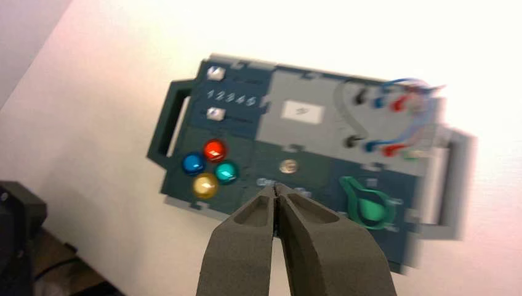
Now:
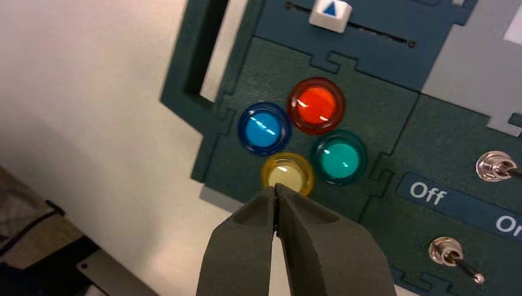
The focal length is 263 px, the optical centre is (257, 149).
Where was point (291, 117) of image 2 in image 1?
[204, 156]
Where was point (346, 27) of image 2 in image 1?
[223, 118]
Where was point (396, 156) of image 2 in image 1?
[249, 168]
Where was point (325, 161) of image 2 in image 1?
[220, 174]
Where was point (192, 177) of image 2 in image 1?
[161, 192]
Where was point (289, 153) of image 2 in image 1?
[205, 173]
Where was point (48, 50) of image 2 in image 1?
[83, 145]
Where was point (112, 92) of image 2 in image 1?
[119, 165]
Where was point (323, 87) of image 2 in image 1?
[217, 142]
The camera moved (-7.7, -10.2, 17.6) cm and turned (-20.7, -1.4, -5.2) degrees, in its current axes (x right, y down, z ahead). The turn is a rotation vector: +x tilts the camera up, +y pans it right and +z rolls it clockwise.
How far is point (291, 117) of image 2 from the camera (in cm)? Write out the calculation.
Same point in image 1: (204, 156)
Lens distortion: small
With the camera's turn undone = (204, 156) rotated by (20.7, 1.4, 5.2) degrees = (212, 53)
Shift in x = 212 - 291 = -79 px
Pixels from centre = 212 - 257 = -45 px
Depth = (focal length × move right - pixels from centre × move ahead) / shift = (263 × (-7.7) - (-45) × 17.6) / (-79) = (-2025.1 - (-792)) / (-79) = -1233.1 / (-79) = 15.6 cm
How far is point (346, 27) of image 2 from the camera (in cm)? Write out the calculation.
Same point in image 1: (223, 118)
Lens distortion: small
With the camera's turn undone = (223, 118) rotated by (20.7, 1.4, 5.2) degrees = (234, 10)
Shift in x = 234 - 346 = -112 px
Pixels from centre = 234 - 257 = -23 px
Depth = (focal length × move right - pixels from centre × move ahead) / shift = (263 × (-7.7) - (-23) × 17.6) / (-112) = (-2025.1 - (-404.8)) / (-112) = -1620.3 / (-112) = 14.5 cm
